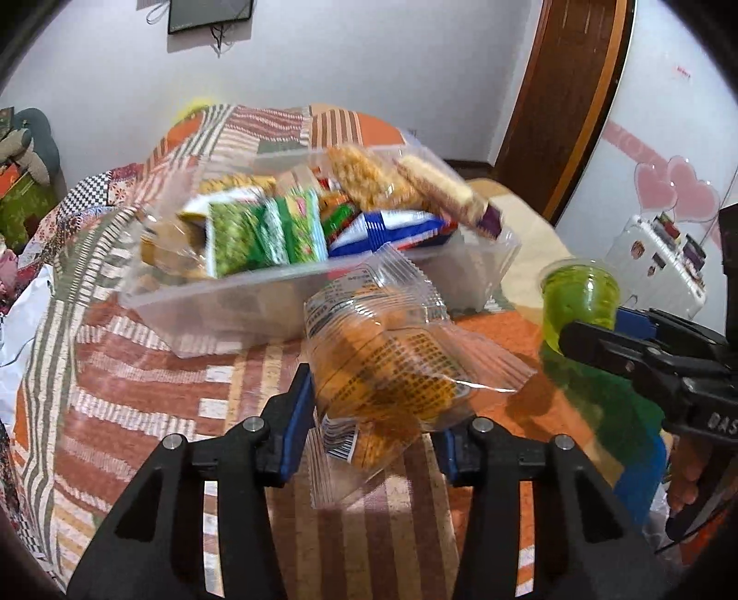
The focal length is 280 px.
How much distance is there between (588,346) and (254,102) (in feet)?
5.20

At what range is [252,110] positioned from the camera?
537 millimetres

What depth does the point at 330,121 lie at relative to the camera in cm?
60.1

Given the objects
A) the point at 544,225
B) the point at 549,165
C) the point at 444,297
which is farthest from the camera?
the point at 549,165

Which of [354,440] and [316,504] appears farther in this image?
[316,504]

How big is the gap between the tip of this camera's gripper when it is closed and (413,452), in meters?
0.06

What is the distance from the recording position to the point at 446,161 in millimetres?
1944

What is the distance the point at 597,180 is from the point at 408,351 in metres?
1.37

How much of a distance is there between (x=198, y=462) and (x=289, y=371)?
114 mm

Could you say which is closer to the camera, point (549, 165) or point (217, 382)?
point (217, 382)

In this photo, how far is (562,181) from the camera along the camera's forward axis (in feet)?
3.30

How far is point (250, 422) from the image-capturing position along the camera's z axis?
0.07m

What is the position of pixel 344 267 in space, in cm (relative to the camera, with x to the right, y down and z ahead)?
(-1.3, -1.6, 14.5)

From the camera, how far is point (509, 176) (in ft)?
6.26

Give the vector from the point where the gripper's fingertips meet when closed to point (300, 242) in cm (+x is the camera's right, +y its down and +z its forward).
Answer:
(-3.8, -6.6, 1.9)

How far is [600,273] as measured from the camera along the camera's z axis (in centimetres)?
10.6

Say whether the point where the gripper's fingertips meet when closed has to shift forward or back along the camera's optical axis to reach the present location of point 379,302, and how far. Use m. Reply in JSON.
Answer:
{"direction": "back", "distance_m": 0.038}

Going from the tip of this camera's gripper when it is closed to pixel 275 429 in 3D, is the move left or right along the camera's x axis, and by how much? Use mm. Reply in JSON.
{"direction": "left", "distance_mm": 28}

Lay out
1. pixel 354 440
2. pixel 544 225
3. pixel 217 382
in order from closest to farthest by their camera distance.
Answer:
1. pixel 354 440
2. pixel 217 382
3. pixel 544 225

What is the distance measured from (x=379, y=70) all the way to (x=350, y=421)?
5.729 feet

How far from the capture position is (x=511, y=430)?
154 millimetres

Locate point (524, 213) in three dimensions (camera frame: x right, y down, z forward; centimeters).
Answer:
(20.3, -11.3, 32.2)

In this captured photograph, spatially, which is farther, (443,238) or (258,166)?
(258,166)

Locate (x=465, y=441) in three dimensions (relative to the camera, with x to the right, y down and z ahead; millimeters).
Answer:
(28, 42, 73)

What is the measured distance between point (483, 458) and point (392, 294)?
2.36 inches

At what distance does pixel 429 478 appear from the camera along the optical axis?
13.0 cm

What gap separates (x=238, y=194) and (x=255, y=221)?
42 millimetres
